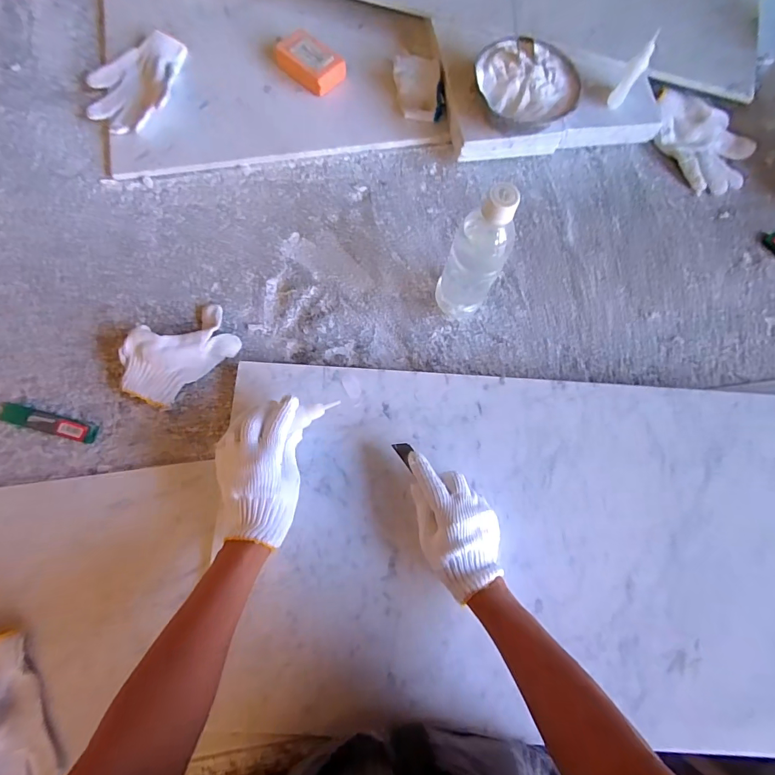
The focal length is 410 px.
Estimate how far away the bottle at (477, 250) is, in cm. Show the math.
Edge pixels: (512, 184), (446, 315)
Actual size ≈ 17.0 cm
Size in pixels = √((512 − 446)² + (315 − 184)²) = 147 px
Distance from the camera = focal length × actual size / size in pixels = 410 × 17.0 / 147 = 47.4 cm
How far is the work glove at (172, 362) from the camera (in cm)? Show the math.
Edge pixels: (121, 389), (222, 311)
Actual size ≈ 15.9 cm
Size in pixels = √((222 − 121)² + (389 − 311)²) = 128 px
Distance from the camera = focal length × actual size / size in pixels = 410 × 15.9 / 128 = 50.9 cm
